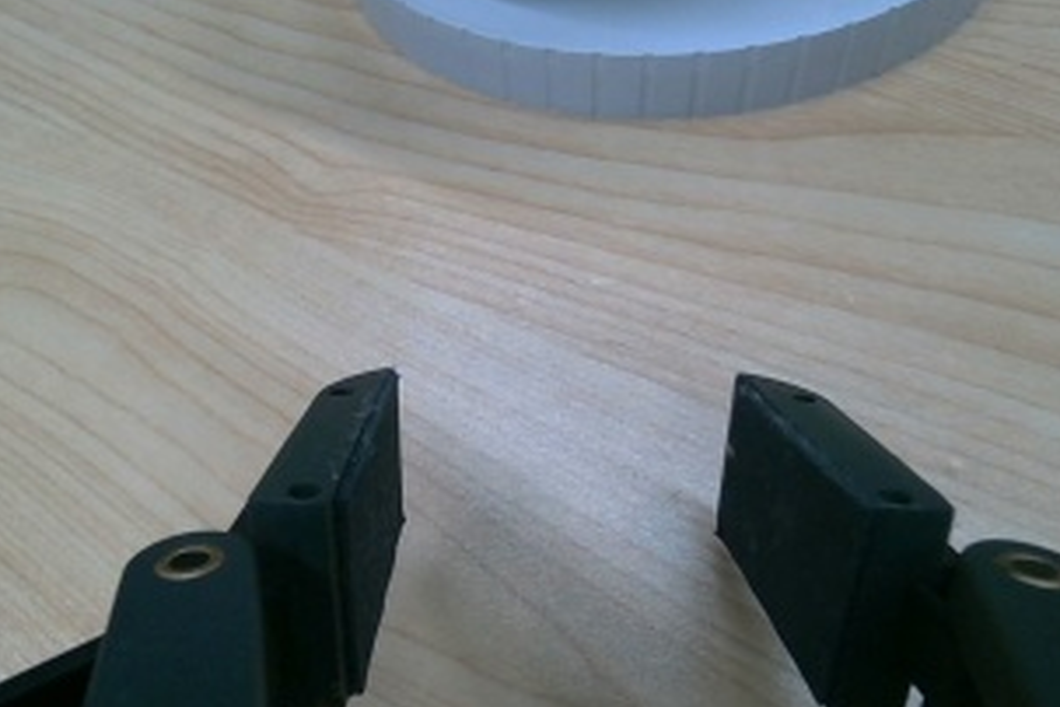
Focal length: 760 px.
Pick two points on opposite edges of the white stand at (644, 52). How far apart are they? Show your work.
Actual size ≈ 11.5 cm
Edge pixels: (400, 52), (921, 52)
Size in the image = 921 - 400 = 521 px
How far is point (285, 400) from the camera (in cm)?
13.3
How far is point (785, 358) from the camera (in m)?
0.13
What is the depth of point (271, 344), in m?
0.14
